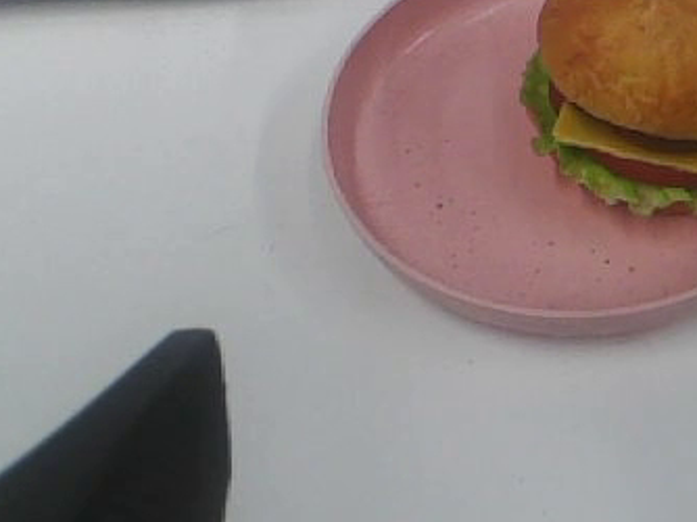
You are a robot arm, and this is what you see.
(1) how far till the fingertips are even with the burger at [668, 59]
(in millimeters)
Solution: 264 mm
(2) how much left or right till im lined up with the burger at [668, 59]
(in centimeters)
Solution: 7 cm right
